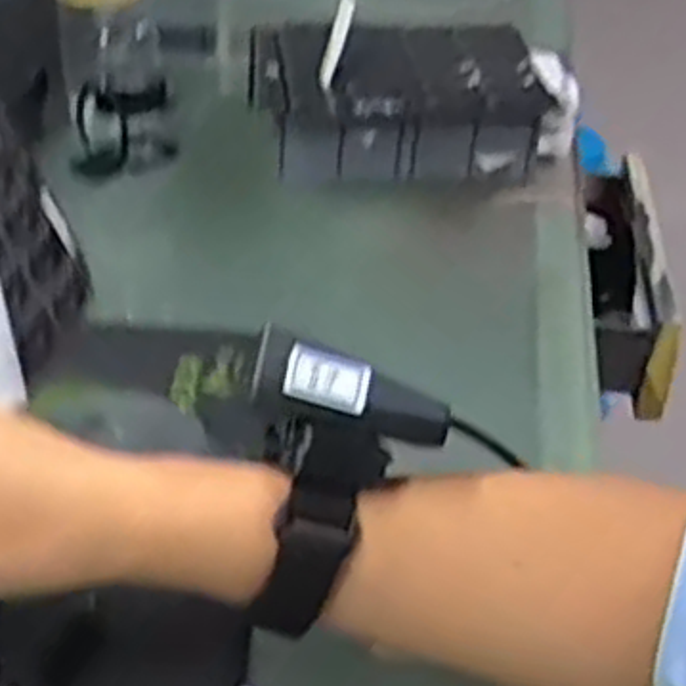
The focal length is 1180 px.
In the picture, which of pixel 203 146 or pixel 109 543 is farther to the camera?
pixel 203 146

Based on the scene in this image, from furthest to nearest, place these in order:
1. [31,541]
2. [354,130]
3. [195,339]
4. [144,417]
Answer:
1. [354,130]
2. [195,339]
3. [144,417]
4. [31,541]

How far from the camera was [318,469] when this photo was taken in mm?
395

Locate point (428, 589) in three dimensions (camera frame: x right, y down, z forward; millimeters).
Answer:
(29, 85, 402)

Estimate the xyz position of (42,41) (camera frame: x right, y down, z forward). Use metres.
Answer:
(-0.198, -0.199, 0.788)

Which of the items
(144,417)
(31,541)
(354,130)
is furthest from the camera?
(354,130)

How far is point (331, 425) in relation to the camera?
0.396 m

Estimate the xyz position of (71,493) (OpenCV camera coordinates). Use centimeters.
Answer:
(-8.8, 4.9, 38.1)

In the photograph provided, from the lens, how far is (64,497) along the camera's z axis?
14.91 inches

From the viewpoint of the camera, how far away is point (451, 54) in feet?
2.716

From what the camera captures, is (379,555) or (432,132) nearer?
(379,555)

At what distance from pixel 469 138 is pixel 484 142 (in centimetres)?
1.2

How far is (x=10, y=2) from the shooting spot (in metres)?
0.775

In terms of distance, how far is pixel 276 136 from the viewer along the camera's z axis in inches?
29.98

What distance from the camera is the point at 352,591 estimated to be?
402 mm

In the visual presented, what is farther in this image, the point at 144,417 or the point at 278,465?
the point at 144,417

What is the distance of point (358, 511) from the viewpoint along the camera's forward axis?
1.311ft

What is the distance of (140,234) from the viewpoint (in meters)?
0.813

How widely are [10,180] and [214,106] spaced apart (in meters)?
0.201

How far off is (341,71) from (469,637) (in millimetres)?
450

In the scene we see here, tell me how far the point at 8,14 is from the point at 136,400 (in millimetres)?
388

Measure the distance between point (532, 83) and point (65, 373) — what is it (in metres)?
0.364

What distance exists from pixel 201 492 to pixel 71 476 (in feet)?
0.142
